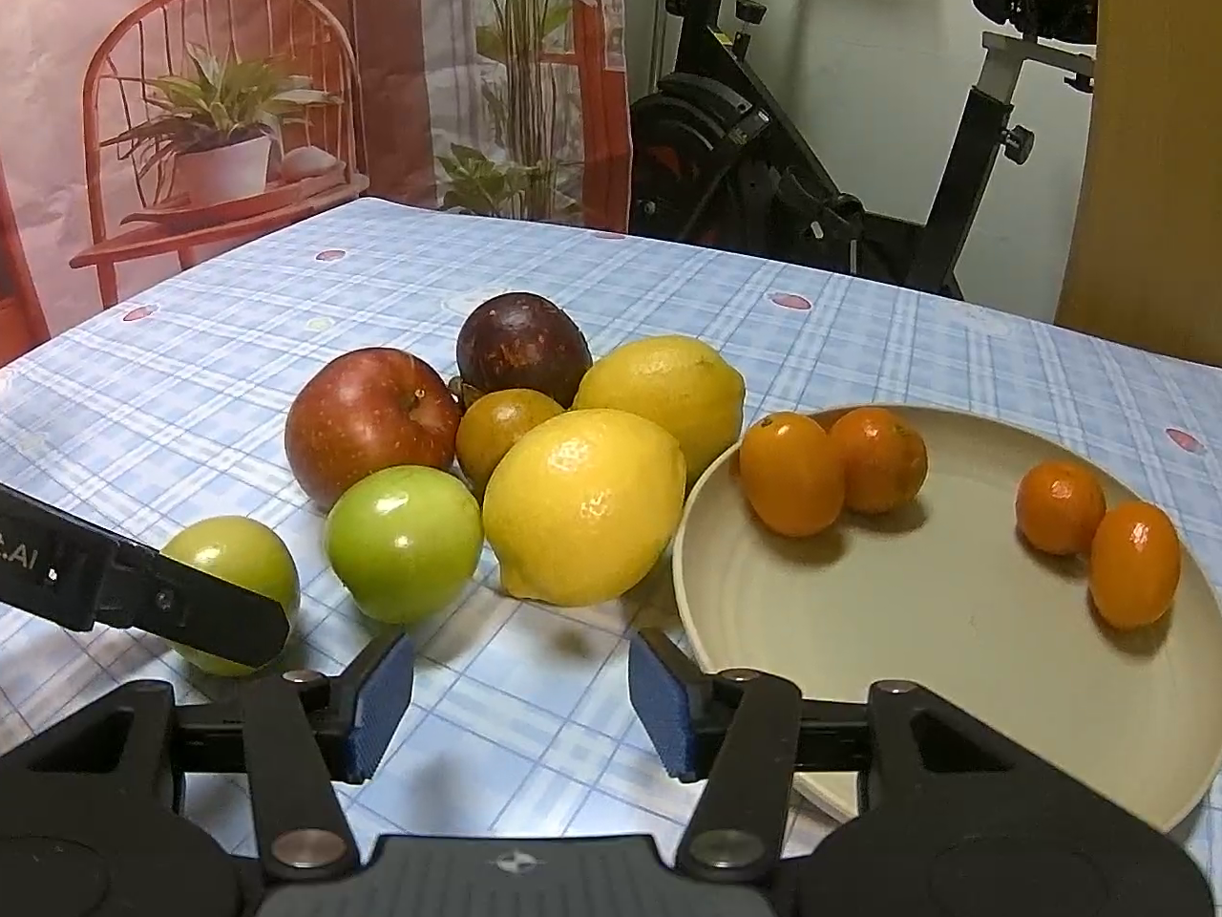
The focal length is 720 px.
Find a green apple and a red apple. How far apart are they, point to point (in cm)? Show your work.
Green apple: at (407, 529), depth ≈ 20.0 cm
Red apple: at (375, 409), depth ≈ 23.3 cm
Offset in the image plane ≈ 4.0 cm
Depth offset = 23.3 - 20.0 = 3.3 cm
Straight-line distance = √(offset in the image plane² + depth offset²) = √(4.0² + 3.3²) = 5.2 cm
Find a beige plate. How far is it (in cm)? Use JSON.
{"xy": [932, 594], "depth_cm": 20.6}
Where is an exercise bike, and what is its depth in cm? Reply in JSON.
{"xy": [725, 171], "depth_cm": 114.9}
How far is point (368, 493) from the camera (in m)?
0.208
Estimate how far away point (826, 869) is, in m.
0.049
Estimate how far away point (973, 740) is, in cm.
6.8
